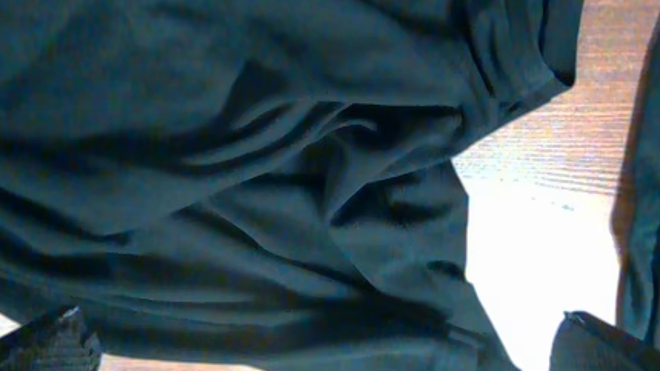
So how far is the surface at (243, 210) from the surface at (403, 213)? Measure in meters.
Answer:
0.100 m
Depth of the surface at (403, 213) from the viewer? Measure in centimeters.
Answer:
31.2 cm
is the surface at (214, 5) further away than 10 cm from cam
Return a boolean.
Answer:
true
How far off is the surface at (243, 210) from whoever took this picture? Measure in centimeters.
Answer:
31.4 cm
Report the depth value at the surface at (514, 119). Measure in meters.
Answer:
0.318 m
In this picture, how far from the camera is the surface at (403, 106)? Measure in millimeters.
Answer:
310 mm
